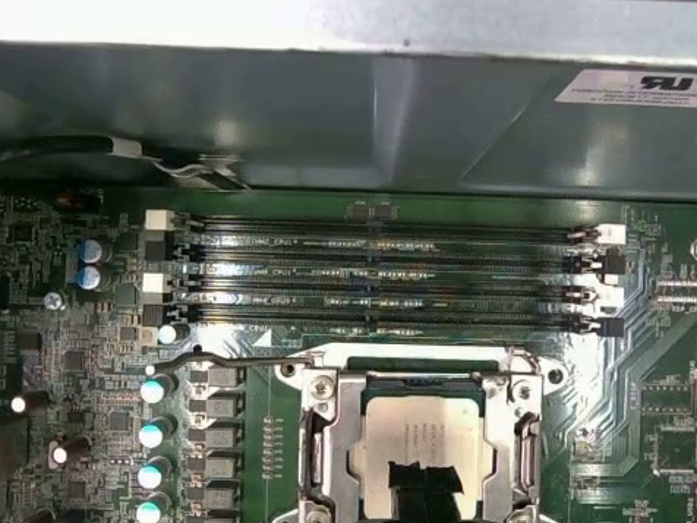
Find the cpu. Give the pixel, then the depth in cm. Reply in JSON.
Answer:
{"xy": [419, 429], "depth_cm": 19.7}

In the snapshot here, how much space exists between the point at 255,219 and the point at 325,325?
1.79 inches

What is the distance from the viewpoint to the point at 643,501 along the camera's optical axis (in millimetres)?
201

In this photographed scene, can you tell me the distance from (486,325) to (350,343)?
1.92 inches

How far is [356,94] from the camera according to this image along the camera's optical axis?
0.12 meters

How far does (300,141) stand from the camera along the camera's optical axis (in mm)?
159

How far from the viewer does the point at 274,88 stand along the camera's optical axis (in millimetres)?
117

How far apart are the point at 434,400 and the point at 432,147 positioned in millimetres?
93

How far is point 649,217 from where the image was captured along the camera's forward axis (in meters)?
0.20

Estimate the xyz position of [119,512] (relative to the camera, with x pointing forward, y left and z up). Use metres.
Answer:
(0.210, 0.081, -0.089)

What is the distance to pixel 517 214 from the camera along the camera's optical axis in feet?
0.67

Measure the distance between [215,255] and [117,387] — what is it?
0.193 ft

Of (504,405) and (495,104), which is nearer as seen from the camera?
(495,104)

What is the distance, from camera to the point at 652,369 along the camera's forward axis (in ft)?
0.66

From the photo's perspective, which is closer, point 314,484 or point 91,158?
point 91,158

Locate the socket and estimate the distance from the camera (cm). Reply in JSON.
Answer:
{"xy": [314, 454], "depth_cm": 20.1}

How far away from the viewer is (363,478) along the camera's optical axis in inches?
7.82

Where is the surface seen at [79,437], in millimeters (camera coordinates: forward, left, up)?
(208, 94, -62)

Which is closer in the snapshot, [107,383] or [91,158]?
[91,158]
